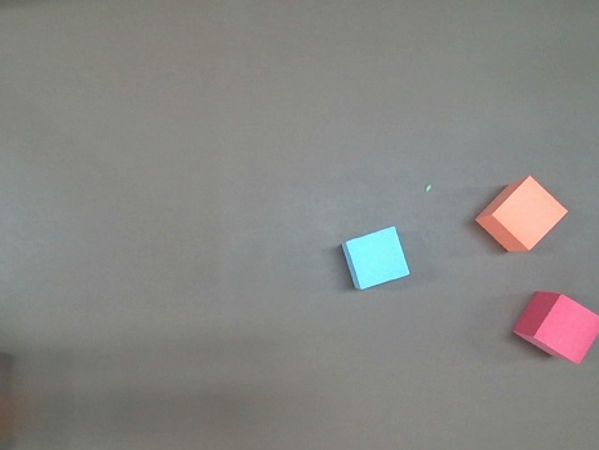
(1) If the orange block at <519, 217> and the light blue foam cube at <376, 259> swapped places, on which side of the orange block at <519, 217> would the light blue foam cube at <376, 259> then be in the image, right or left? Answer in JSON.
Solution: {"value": "right"}
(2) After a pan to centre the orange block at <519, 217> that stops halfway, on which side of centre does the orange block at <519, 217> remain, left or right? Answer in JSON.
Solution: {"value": "right"}
